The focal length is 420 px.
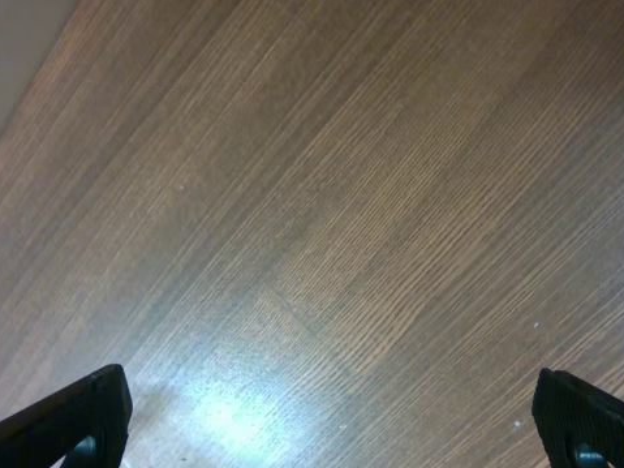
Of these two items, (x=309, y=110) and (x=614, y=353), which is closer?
(x=614, y=353)

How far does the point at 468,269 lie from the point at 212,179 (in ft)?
0.670

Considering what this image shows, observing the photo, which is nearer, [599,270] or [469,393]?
[599,270]

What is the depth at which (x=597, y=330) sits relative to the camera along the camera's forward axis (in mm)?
254

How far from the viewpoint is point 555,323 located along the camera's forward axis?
26.1 centimetres

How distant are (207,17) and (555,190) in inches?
11.42

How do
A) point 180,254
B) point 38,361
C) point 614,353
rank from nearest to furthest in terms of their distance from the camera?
point 614,353
point 180,254
point 38,361

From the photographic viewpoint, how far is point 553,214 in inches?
10.28

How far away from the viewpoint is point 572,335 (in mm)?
258

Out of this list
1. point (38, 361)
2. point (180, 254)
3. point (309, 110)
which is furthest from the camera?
point (38, 361)

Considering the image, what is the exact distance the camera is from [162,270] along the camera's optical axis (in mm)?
356

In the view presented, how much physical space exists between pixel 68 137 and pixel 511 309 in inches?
15.30

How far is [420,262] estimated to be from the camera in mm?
289

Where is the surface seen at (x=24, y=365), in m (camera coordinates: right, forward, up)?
(-0.263, 0.405, -0.121)

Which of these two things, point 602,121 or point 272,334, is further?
point 272,334

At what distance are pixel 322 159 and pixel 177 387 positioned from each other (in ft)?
0.717

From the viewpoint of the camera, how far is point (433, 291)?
0.286 metres

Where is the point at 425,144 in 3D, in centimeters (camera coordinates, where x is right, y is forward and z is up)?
(7.8, 28.7, 6.2)

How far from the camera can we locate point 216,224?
339 millimetres

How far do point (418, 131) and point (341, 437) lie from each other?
8.95 inches

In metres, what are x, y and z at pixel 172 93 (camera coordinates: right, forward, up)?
(-0.113, 0.351, 0.114)

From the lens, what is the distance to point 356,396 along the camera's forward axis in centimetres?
30.5

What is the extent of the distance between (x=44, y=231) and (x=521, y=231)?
39.8 cm
